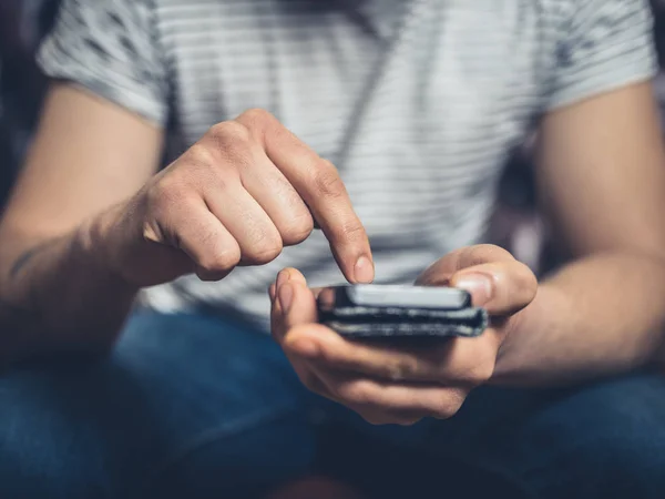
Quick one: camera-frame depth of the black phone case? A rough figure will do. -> around 18 in
